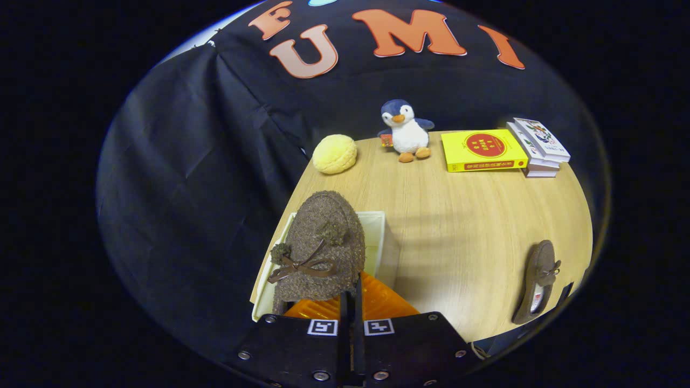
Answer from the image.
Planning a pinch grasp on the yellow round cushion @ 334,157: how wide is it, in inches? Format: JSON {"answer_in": 5.9}
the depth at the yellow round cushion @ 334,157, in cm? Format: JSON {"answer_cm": 55.8}
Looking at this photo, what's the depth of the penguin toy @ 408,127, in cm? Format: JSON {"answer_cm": 47.6}
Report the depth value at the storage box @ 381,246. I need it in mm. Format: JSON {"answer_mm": 231}
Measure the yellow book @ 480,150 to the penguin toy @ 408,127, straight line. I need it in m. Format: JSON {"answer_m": 0.238}
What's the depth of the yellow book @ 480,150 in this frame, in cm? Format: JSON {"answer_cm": 39.8}
